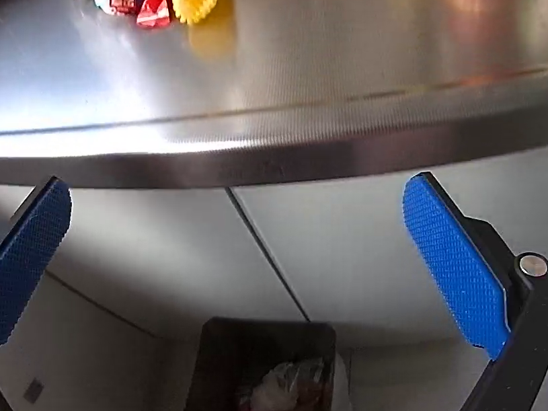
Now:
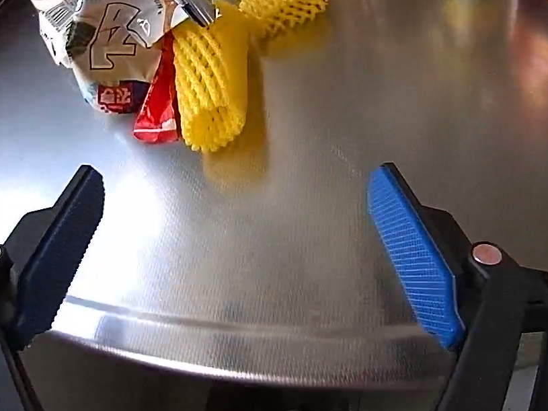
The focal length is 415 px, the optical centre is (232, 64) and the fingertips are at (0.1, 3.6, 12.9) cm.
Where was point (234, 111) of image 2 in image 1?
out of view
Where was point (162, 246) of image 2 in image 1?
[159, 90]
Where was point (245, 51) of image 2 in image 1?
out of view
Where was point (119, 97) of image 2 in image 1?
[125, 1]
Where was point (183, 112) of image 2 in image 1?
out of view
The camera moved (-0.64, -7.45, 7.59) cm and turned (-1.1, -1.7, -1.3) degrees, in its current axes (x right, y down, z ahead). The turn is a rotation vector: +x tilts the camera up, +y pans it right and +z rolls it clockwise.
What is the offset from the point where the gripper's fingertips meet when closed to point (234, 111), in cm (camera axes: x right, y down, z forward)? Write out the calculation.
Match in image 1: out of view, so can't triangulate
Depth by eye ≈ 18.5 cm
Right of the camera = (x − centre x) × depth ÷ focal length = (234 − 232) × 18.5 ÷ 415 = 0.1 cm
Down from the camera = (y − centre y) × depth ÷ focal length = (111 − 64) × 18.5 ÷ 415 = 2.1 cm
From the fingertips = (right, down, depth) − fingertips = (0.1, 2.1, 18.5) − (0.1, 3.6, 12.9) = (0.0, -1.5, 5.6) cm
Between the fingers? no
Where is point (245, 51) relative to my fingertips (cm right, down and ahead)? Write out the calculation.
Match in image 1: out of view, so can't triangulate
Depth by eye ≈ 21.6 cm
Right of the camera = (x − centre x) × depth ÷ focal length = (245 − 232) × 21.6 ÷ 415 = 0.7 cm
Down from the camera = (y − centre y) × depth ÷ focal length = (51 − 64) × 21.6 ÷ 415 = -0.7 cm
From the fingertips = (right, down, depth) − fingertips = (0.7, -0.7, 21.6) − (0.1, 3.6, 12.9) = (0.6, -4.3, 8.7) cm
Between the fingers? no
